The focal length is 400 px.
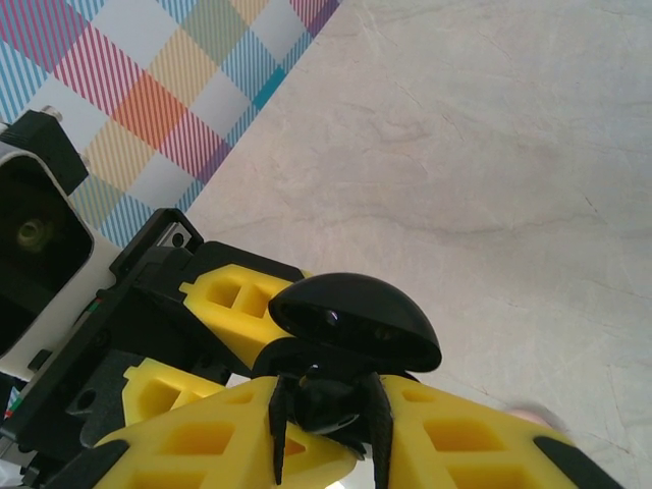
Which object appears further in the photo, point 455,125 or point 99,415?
point 455,125

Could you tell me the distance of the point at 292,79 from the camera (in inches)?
26.55

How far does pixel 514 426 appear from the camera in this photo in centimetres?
6.5

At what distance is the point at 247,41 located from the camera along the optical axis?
0.686 metres

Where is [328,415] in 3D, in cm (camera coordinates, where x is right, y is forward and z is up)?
(0.2, 9.4, -4.0)

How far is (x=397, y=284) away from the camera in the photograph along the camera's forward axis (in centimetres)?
42.0

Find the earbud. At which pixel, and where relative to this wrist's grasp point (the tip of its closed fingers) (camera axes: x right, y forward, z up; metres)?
(341, 395), offset (0.003, 0.002, 0.000)

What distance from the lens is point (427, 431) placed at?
0.066 m

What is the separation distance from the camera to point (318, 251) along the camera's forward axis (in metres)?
0.493

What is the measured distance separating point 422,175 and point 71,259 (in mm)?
404

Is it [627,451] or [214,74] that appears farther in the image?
[214,74]

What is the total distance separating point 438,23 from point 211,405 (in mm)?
613

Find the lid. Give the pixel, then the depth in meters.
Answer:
[357,321], 0.104 meters

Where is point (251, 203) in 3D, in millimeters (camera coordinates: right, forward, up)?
(-104, 596, 63)

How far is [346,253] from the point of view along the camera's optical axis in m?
0.469

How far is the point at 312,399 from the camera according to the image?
94 millimetres

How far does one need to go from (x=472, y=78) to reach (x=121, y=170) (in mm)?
532

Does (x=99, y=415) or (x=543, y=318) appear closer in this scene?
(x=99, y=415)

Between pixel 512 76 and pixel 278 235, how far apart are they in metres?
0.340
